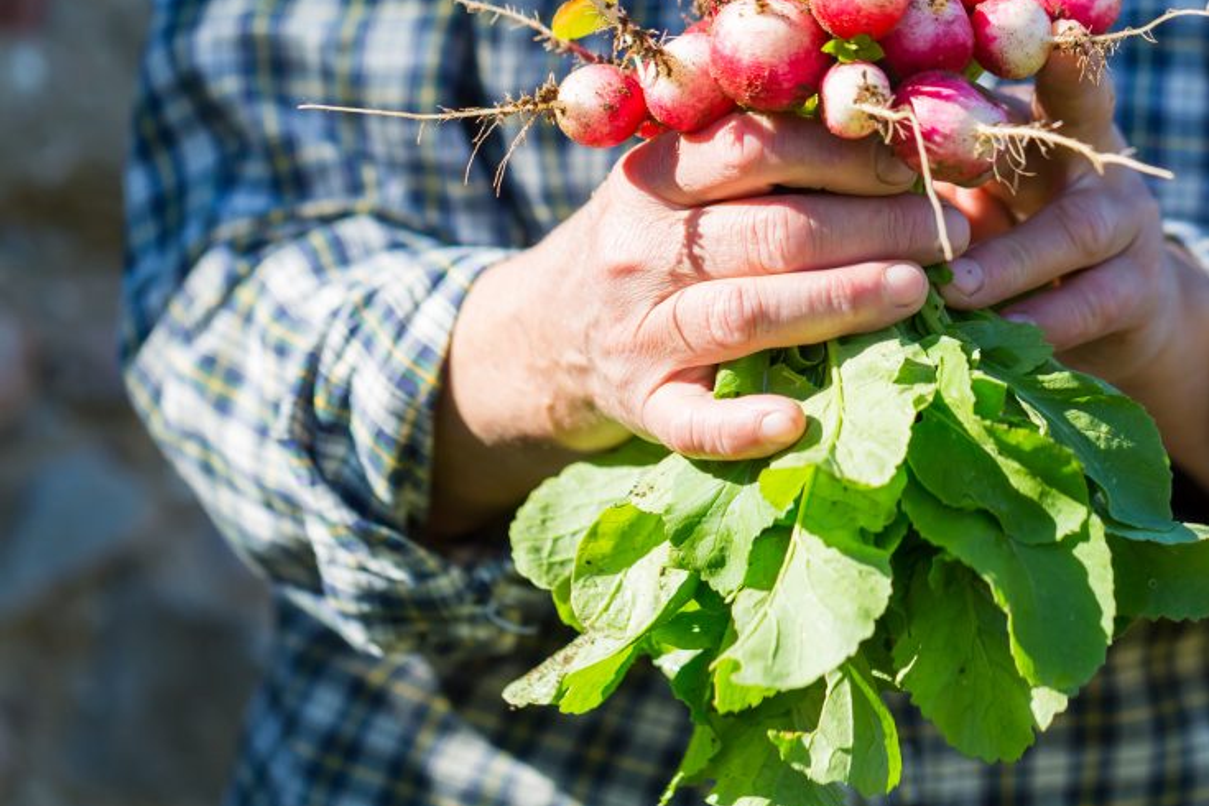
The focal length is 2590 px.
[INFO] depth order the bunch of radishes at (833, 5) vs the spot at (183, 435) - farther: spot at (183, 435)
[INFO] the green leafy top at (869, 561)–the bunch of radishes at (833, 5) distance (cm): 15.5
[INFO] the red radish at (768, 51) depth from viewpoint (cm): 72.2
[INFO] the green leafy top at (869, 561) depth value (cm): 71.9
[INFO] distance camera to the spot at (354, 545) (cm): 85.6
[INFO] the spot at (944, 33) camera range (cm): 73.2
